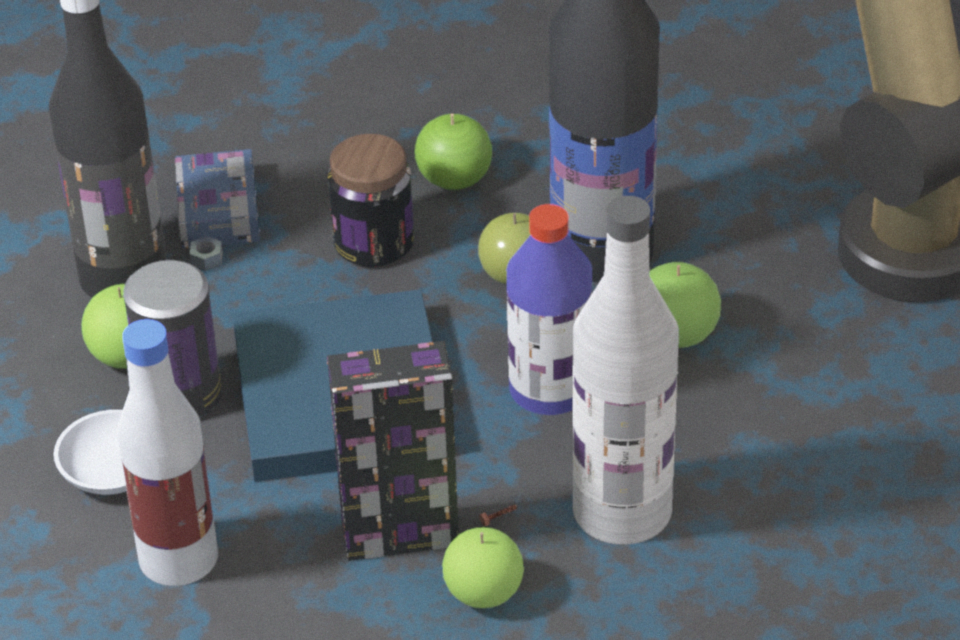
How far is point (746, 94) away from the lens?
2.36 meters

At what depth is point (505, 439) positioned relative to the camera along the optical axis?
204.7cm

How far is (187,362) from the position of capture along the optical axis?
202.4 centimetres

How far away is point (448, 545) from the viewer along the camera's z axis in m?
1.96

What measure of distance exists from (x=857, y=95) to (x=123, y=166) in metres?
0.69

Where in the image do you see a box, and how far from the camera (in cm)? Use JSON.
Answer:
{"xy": [217, 197], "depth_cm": 222.9}

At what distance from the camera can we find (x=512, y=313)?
6.610ft

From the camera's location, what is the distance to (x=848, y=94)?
236.0 cm

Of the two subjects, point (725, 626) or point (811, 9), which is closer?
point (725, 626)

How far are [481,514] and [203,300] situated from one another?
272 mm

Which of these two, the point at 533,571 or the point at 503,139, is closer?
the point at 533,571

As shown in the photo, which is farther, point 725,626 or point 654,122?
point 654,122

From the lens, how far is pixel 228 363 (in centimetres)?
211.9

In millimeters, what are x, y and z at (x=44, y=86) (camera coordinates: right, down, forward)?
(-404, -217, 2398)

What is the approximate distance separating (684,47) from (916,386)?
1.590 ft

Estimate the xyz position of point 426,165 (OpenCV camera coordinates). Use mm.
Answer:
(-46, -134, 2244)

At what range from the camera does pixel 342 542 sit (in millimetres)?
1971

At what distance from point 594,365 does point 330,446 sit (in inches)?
10.43
